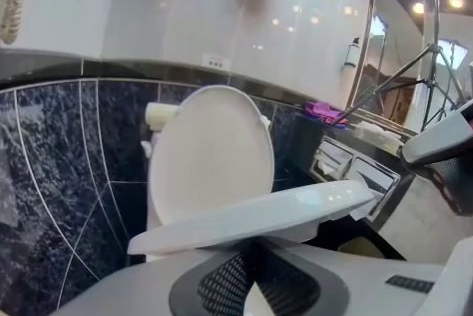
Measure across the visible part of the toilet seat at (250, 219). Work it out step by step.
Actual span ≈ 2.2 cm
Opposite edges: (246, 200), (254, 236)
Span in the image = sqrt((254 - 246)^2 + (236 - 200)^2) = 37 px
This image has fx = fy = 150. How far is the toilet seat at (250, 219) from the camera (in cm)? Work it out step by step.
Depth = focal length * actual span / span in the image = 150 * 2.2 / 37 = 8.9 cm
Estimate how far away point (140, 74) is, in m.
0.388
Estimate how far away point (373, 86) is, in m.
0.764
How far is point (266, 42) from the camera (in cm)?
49.4
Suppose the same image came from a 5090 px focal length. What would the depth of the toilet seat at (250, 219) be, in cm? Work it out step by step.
Depth = focal length * actual span / span in the image = 5090 * 2.2 / 37 = 302.6 cm
